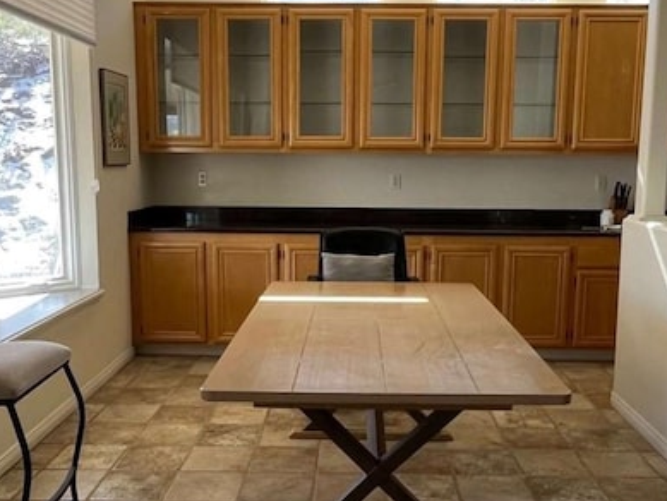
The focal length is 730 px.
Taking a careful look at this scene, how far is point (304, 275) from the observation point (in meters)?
4.72

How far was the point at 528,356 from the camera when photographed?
221cm

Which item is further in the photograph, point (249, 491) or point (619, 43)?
point (619, 43)

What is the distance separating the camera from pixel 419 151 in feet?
16.0

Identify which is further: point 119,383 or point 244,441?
point 119,383

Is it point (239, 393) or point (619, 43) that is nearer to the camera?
point (239, 393)

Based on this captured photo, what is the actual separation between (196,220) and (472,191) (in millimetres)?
1967

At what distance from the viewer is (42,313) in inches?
133

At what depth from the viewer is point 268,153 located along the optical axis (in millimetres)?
5069

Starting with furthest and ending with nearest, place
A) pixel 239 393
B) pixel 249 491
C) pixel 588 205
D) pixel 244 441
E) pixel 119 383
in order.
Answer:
1. pixel 588 205
2. pixel 119 383
3. pixel 244 441
4. pixel 249 491
5. pixel 239 393

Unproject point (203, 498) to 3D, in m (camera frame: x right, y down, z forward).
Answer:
(-0.50, 0.96, 2.79)

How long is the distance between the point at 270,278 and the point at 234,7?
1.75 m

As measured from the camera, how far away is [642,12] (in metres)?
4.58

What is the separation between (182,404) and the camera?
3902mm

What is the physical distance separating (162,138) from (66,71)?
39.2 inches

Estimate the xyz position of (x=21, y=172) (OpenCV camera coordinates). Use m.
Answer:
(-1.54, -0.38, 3.63)

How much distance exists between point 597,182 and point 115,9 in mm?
3376

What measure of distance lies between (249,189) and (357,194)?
30.4 inches

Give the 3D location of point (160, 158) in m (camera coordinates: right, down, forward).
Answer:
(-1.22, -0.65, 5.20)

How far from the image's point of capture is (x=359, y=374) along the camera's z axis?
2.04 m

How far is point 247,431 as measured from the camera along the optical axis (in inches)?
137

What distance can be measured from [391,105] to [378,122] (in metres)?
0.14

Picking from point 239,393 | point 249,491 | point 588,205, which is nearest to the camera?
point 239,393
